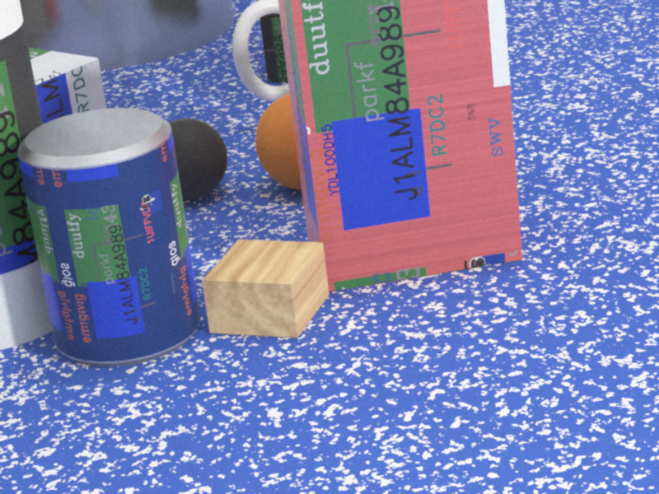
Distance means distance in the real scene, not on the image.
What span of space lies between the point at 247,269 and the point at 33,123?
0.423 feet

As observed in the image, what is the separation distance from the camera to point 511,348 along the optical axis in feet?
2.658

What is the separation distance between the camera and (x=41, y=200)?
2.654ft

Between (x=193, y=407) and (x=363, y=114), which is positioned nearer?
(x=193, y=407)

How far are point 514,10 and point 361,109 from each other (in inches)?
19.62

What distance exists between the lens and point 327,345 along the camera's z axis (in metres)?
0.834

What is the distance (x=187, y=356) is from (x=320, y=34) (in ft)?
0.557

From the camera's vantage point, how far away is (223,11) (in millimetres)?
1346

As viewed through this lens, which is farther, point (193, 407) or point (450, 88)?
point (450, 88)

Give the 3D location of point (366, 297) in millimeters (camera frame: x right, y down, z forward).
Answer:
(19, 26, 879)

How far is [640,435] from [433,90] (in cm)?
21.9

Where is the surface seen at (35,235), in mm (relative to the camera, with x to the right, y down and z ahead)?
(-141, -5, 828)

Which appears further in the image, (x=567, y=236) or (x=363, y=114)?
(x=567, y=236)

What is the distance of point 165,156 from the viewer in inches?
32.07

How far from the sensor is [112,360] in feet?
2.730

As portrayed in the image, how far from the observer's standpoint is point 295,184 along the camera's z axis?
1007mm

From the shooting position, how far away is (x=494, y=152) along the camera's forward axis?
2.865 ft
